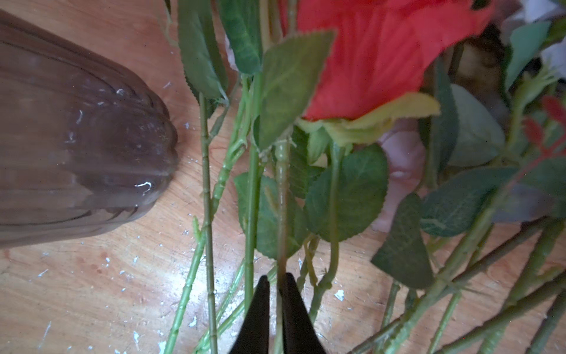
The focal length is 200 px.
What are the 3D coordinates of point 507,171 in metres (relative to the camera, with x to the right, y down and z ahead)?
(0.094, 0.000, 0.080)

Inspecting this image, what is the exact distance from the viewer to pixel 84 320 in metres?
0.15

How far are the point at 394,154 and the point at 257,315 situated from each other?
87mm

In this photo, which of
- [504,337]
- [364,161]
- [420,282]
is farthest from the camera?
[504,337]

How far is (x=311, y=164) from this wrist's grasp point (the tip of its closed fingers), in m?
0.06

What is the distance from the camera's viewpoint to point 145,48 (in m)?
0.15

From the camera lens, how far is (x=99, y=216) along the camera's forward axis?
10.6 centimetres

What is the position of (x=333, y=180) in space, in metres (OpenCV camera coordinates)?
(0.026, 0.004, 0.092)

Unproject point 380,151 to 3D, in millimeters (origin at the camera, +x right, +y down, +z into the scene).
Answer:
(47, -8, 89)

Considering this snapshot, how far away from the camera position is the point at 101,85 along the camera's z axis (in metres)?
0.09

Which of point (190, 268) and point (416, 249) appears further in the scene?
point (190, 268)

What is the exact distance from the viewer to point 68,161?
0.269 feet

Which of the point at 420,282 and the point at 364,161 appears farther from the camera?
the point at 364,161

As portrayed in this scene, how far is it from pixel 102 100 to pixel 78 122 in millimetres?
14

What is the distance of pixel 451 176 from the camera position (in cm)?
8.6

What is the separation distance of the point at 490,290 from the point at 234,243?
182 millimetres

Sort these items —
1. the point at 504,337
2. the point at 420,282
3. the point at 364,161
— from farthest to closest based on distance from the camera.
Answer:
the point at 504,337 > the point at 364,161 > the point at 420,282

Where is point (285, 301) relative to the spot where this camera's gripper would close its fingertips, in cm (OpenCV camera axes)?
(0.4, -0.3, -1.8)

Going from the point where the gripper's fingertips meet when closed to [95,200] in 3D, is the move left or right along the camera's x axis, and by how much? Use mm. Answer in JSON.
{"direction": "left", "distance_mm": 88}

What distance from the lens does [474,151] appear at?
8.6cm

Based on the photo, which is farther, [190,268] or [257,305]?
[190,268]

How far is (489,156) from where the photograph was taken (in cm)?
8.5

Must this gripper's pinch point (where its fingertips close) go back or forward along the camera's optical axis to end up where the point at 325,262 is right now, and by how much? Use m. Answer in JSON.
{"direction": "forward", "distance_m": 0.048}

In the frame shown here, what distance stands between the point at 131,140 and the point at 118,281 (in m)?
0.11

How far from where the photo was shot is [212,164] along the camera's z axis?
0.480 ft

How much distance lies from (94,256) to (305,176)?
6.82 inches

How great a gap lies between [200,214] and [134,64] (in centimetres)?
11.8
